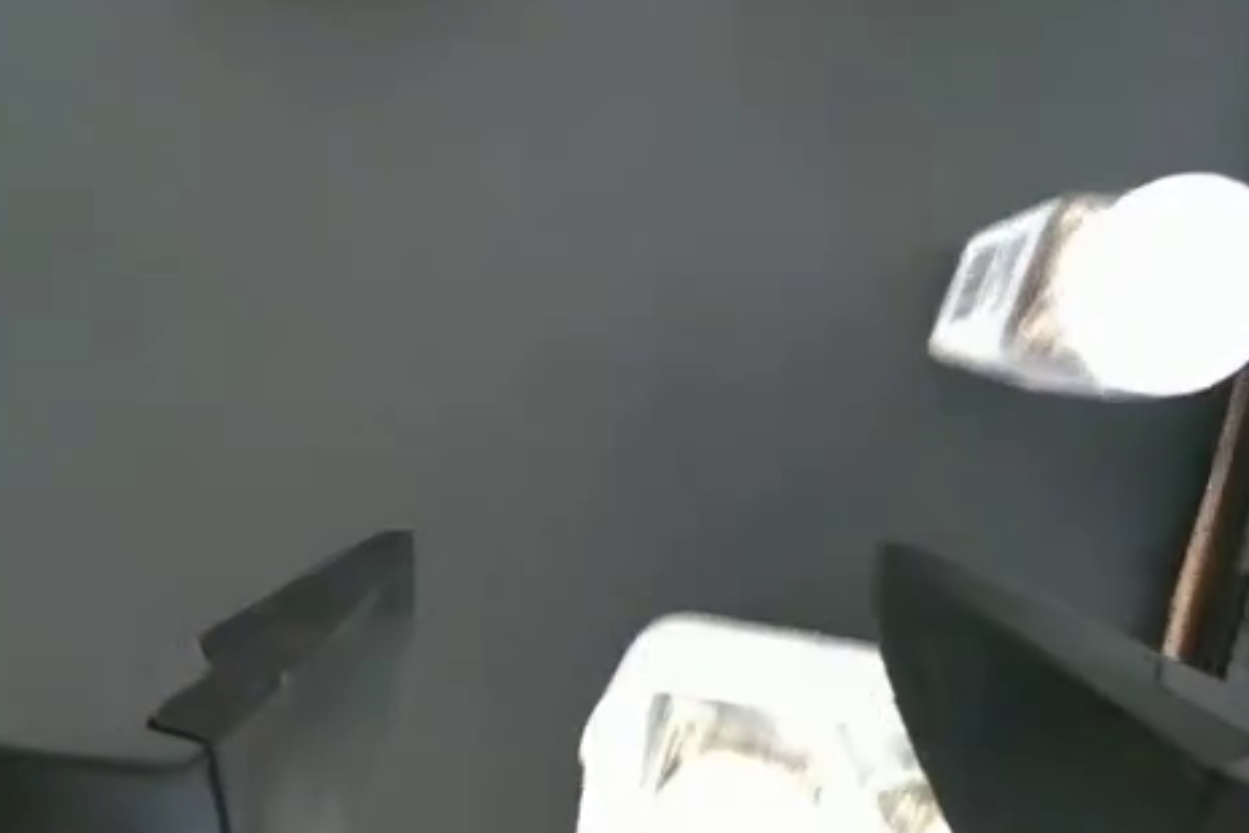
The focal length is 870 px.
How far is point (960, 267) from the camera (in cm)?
28.6
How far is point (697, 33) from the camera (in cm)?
30.6
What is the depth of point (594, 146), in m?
0.312
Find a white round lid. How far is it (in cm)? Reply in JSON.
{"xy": [1177, 267], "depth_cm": 18.6}
